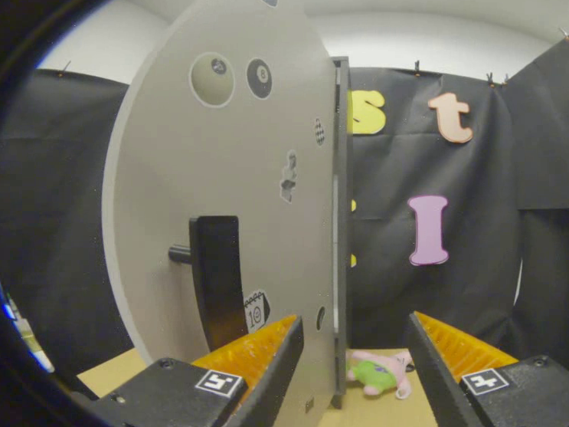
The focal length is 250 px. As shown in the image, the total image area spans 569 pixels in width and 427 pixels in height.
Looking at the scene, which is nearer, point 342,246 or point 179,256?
point 179,256

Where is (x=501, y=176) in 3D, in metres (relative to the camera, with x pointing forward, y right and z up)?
(0.698, 0.859, 0.187)

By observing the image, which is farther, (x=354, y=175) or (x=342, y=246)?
(x=354, y=175)

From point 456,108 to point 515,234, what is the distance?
2.207 feet

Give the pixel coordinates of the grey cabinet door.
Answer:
[218,194]

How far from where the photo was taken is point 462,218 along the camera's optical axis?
77.1cm

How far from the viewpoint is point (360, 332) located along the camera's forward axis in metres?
0.914

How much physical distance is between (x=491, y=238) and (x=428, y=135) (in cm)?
55.6

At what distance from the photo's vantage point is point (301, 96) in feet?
1.050

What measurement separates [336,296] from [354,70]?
1106 mm

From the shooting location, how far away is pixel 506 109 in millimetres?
665

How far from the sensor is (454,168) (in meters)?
0.782

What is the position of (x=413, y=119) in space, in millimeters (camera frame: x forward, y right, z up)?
(847, 506, 455)

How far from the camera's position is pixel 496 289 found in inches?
26.92

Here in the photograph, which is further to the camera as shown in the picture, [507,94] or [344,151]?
[507,94]

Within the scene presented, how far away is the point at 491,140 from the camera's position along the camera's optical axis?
71.2cm

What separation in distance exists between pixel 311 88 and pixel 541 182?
0.900 m

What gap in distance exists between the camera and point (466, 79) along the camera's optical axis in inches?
29.14
